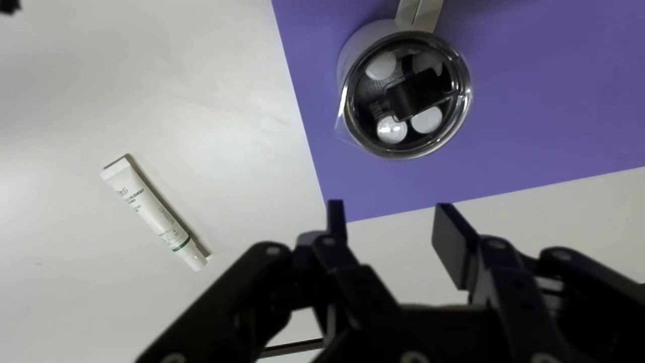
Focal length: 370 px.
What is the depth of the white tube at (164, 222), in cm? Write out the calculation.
True span ≈ 14.2 cm
Opposite edges: (110, 165), (205, 264)
Span in the image = sqrt((205 - 110)^2 + (264 - 165)^2) = 137 px
Distance from the camera = focal length * true span / span in the image = 370 * 14.2 / 137 = 38.4 cm
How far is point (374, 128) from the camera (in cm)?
25.5
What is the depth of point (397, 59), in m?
0.241
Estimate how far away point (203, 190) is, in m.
0.384
